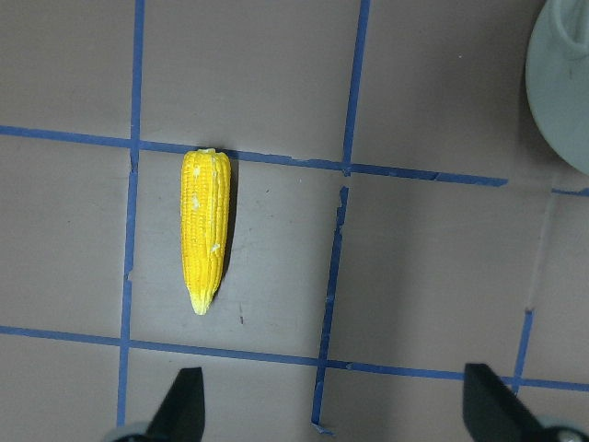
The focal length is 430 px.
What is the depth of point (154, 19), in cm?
45.7
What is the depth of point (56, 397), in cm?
52.9
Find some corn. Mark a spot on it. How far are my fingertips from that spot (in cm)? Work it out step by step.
Where the fingertips would meet: at (329, 375), depth ≈ 16.0 cm
Corn: at (205, 177), depth ≈ 44.3 cm
Forward = object depth - fingertip depth = 44.3 - 16.0 = 28.3 cm
Right of the fingertips ≈ -10.8 cm
Down from the fingertips ≈ -10.3 cm
Straight-line distance = √(forward² + right² + down²) = √(28.3² + (-10.8)² + (-10.3)²) = 32.0 cm
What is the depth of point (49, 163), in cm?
48.2
